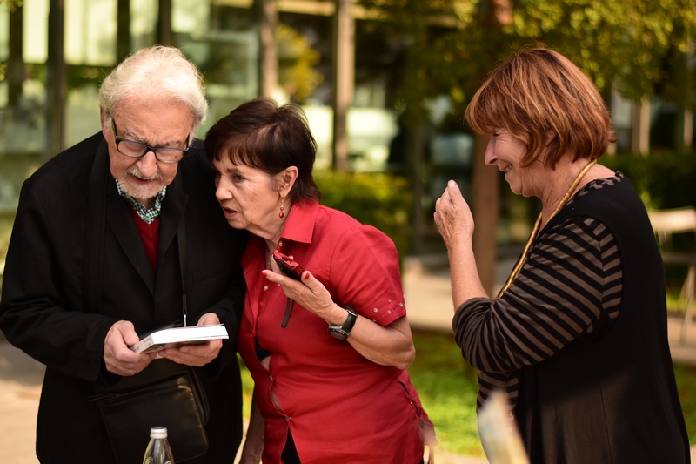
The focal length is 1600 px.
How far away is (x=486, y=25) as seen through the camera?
11.4m

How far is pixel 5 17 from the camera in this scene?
1417cm

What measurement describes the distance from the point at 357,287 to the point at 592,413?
41.1 inches

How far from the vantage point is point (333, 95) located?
20.5 metres

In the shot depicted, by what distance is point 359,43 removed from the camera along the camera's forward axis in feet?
68.2

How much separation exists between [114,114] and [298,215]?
671 mm

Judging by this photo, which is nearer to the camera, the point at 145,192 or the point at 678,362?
the point at 145,192

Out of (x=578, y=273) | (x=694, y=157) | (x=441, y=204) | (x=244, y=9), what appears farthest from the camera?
(x=694, y=157)

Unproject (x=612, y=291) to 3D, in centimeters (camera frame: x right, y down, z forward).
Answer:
(64, 14, 387)

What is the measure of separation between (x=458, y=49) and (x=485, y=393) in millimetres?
7094

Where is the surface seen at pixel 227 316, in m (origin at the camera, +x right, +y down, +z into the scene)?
(-0.37, 0.26, 4.97)

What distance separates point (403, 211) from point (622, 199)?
1065 cm

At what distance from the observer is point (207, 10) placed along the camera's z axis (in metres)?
17.1

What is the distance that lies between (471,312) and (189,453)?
3.44 feet

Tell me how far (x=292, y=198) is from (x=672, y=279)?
16.5 metres

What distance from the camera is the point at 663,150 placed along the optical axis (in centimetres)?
2787

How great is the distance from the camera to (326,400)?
4.84m

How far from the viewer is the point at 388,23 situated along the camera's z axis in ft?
40.5

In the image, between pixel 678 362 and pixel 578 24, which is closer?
pixel 578 24

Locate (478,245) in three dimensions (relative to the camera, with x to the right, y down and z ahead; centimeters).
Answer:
(105, 11, 1297)

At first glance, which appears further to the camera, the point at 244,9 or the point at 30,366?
the point at 244,9

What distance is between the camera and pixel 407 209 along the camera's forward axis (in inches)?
591

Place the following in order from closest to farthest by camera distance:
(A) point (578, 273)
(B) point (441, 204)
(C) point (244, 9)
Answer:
(A) point (578, 273)
(B) point (441, 204)
(C) point (244, 9)
